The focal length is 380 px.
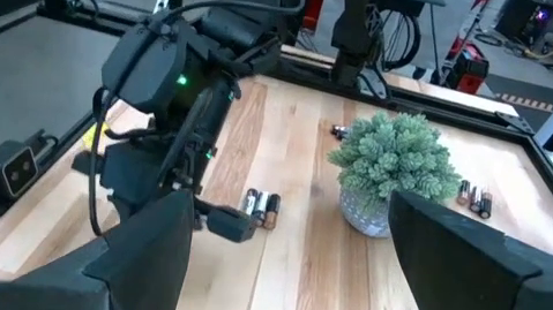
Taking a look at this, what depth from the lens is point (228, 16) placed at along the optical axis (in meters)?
0.339

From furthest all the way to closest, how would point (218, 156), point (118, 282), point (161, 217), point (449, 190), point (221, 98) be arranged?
point (218, 156)
point (449, 190)
point (221, 98)
point (161, 217)
point (118, 282)

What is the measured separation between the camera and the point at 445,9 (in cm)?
221.6

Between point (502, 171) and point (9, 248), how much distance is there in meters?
0.727

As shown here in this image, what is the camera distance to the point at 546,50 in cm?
432.1

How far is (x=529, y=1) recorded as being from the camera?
14.252 ft

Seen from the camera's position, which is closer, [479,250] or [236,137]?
[479,250]

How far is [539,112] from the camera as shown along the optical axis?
3.094 meters

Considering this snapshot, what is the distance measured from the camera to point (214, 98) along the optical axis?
32.0cm

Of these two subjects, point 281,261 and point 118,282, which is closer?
point 118,282

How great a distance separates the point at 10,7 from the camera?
2.454m

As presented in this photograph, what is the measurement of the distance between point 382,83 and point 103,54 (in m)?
2.170

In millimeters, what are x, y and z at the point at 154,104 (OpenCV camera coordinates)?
(-90, -37, 269)

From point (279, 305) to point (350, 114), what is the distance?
0.417 meters

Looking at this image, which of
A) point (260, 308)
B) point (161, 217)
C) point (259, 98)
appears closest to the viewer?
point (161, 217)

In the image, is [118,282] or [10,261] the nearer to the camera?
[118,282]

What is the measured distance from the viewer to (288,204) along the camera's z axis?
19.23 inches

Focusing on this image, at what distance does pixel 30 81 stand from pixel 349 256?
7.112 ft

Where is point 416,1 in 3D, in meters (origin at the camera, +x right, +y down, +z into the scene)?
(0.361, -0.399, 0.979)

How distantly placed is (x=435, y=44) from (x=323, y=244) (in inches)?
87.12

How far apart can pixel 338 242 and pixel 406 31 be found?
4.130ft

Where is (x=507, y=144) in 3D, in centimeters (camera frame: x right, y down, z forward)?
(44.5, -2.1, 74.7)

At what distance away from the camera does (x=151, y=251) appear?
0.240ft
